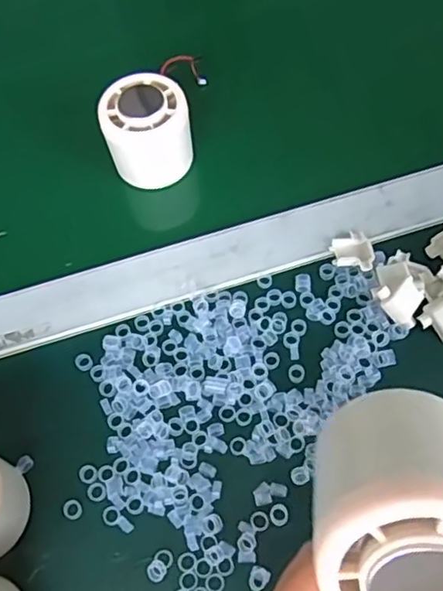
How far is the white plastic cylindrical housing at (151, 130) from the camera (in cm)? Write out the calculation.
Endpoints: (145, 72), (145, 190)
Actual size ≈ 7.8 cm
Apparent size = 190 − 72 = 118 px
Focal length ≈ 610 px
Distance from the camera = focal length × actual size ÷ apparent size = 610 × 7.8 ÷ 118 = 40.3 cm
